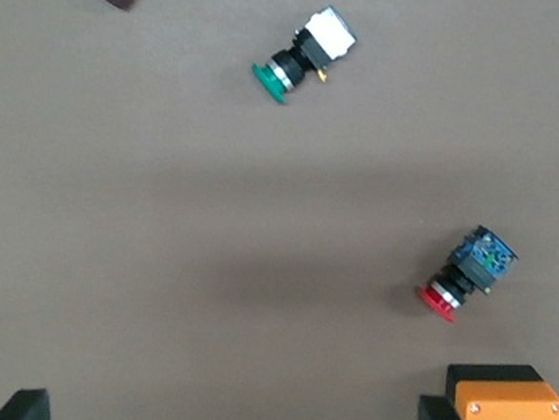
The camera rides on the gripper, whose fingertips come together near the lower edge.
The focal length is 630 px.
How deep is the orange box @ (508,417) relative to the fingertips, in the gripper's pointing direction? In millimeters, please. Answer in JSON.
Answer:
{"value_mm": 302}
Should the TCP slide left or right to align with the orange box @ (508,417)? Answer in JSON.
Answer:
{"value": "right"}
